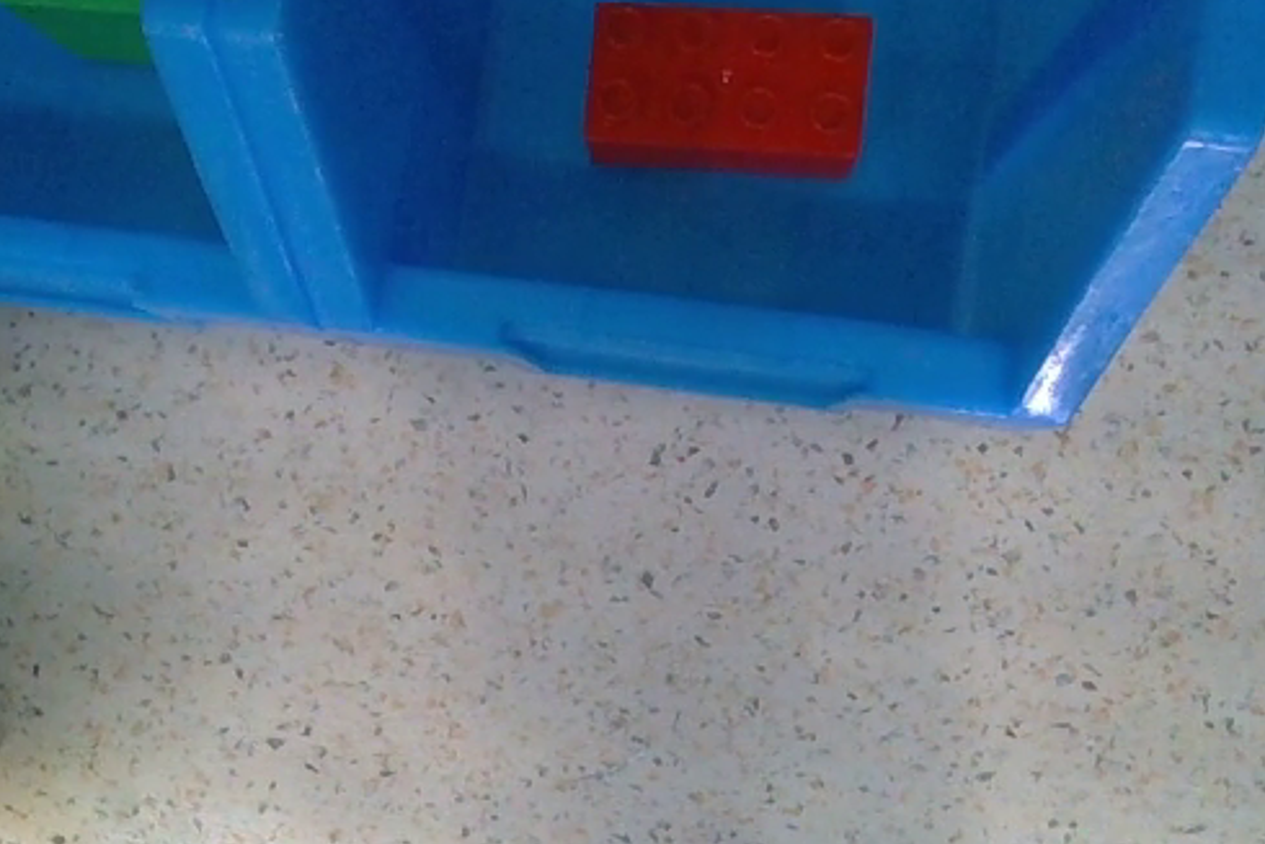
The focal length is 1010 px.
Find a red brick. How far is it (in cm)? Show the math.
Pixel: (729, 89)
Edge pixels: (586, 81), (867, 98)
Size in the image = sqrt((867 - 586)^2 + (98 - 81)^2) = 282 px
Real size: about 6.4 cm
Distance from the camera = focal length * real size / size in the image = 1010 * 6.4 / 282 = 22.9 cm
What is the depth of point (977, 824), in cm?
25.6
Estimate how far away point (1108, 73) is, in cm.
16.8
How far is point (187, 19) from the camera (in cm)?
14.9
